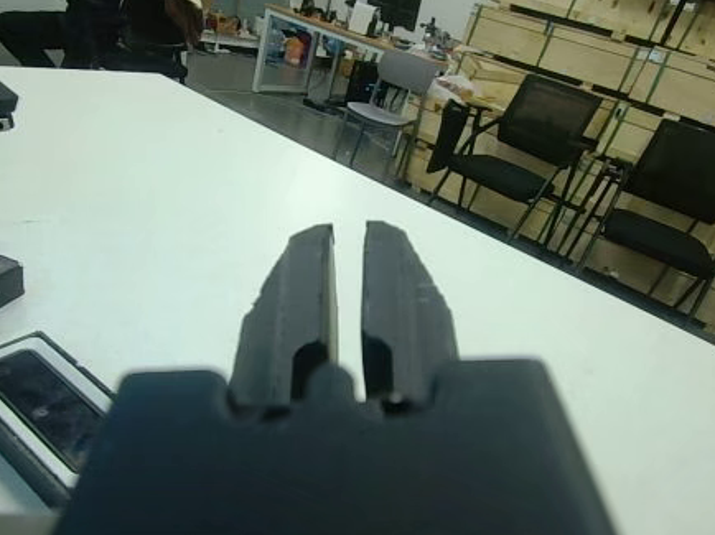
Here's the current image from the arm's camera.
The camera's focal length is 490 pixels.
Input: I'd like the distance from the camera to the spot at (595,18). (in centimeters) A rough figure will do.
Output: Close to 275 centimeters.
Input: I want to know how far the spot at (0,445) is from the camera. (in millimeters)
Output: 232 millimeters, roughly.
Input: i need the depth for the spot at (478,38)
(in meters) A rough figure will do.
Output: The spot at (478,38) sits about 3.17 meters away.
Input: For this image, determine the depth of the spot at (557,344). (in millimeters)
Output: It's about 480 millimeters away.
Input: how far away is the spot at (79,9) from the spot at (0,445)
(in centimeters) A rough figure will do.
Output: Roughly 232 centimeters in a straight line.
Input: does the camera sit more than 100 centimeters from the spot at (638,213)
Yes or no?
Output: Yes
